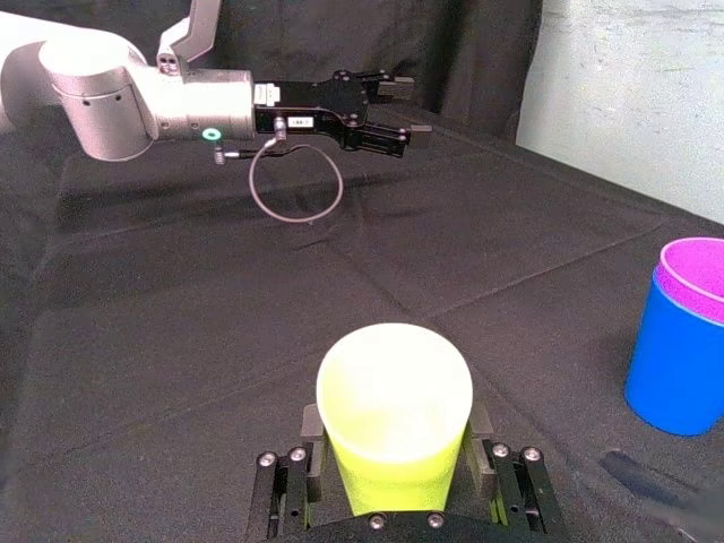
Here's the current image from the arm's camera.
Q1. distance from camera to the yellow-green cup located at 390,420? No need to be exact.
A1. That's 19 centimetres.

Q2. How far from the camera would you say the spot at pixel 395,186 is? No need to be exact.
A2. Maybe 53 centimetres.

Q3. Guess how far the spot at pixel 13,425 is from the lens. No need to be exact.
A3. It's about 25 centimetres away.

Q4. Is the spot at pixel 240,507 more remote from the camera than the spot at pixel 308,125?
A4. No

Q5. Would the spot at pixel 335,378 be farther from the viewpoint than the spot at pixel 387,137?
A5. No

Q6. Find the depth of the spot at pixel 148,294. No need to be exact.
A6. 36 centimetres, roughly.

